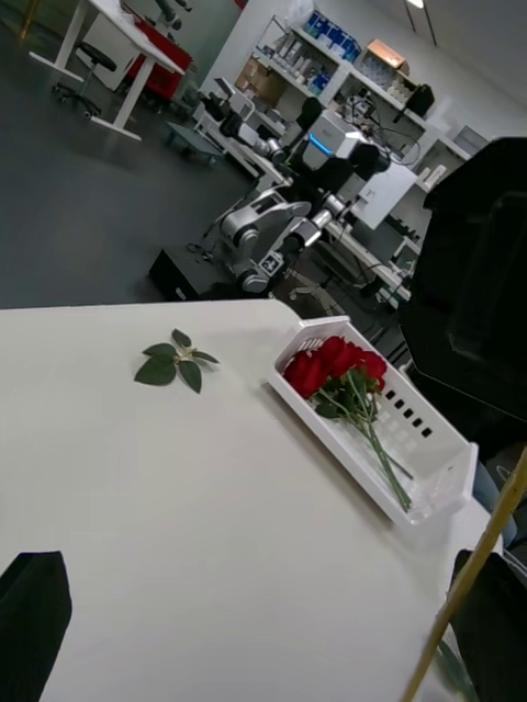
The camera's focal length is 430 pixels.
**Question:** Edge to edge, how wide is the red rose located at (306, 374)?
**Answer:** For the red rose located at (306, 374), the width is 0.073 m.

